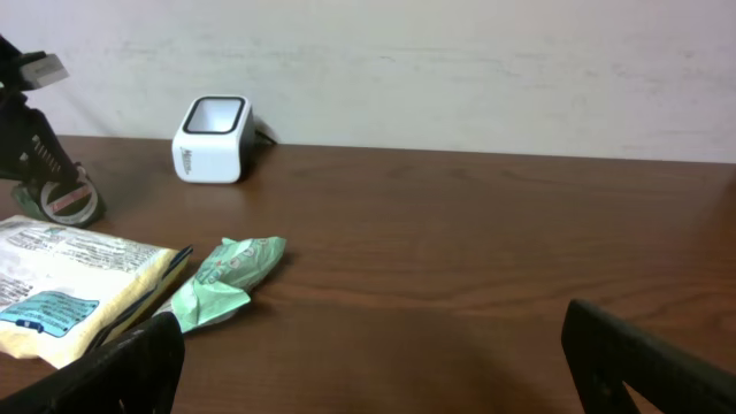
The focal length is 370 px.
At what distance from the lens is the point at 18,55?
13.15 inches

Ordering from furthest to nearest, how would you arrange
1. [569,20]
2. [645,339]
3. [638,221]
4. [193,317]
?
[569,20] > [638,221] > [193,317] > [645,339]

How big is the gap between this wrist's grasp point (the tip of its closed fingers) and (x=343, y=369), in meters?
0.192

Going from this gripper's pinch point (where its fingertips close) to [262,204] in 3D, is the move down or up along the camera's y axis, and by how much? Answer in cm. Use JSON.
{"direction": "up", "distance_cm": 3.6}

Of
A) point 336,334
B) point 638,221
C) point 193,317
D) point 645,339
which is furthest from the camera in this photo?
point 638,221

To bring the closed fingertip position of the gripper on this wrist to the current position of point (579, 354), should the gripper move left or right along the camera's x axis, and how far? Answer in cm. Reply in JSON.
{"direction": "right", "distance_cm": 5.1}

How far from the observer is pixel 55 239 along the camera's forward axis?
12.69 inches

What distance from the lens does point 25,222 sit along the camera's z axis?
1.127ft

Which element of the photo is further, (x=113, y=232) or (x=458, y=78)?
(x=458, y=78)

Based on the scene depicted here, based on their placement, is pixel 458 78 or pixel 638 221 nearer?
pixel 638 221

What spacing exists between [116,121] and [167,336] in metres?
0.660

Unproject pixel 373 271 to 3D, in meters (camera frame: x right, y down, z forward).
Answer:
(0.008, 0.063, 0.355)

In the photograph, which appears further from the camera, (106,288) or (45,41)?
(45,41)

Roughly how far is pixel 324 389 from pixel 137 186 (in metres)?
0.384

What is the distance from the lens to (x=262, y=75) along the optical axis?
548 mm

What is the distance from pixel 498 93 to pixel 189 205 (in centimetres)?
44.3

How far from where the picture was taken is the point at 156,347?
0.082 m

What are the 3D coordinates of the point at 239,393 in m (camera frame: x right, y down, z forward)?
(-0.084, 0.127, 0.251)

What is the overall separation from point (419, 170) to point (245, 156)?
0.790 feet

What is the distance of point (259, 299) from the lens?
323 millimetres

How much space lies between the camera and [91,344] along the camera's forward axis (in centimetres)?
24.7

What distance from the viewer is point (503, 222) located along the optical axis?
16.88 inches

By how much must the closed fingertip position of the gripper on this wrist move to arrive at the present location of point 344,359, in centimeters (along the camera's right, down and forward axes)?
(-1.5, 7.9, 18.0)

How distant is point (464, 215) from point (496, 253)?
0.072m

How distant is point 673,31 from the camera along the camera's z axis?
0.472 metres

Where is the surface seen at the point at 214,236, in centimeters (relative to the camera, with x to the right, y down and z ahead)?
(-16.0, 3.3, 39.8)

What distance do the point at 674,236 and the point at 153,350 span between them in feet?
1.675
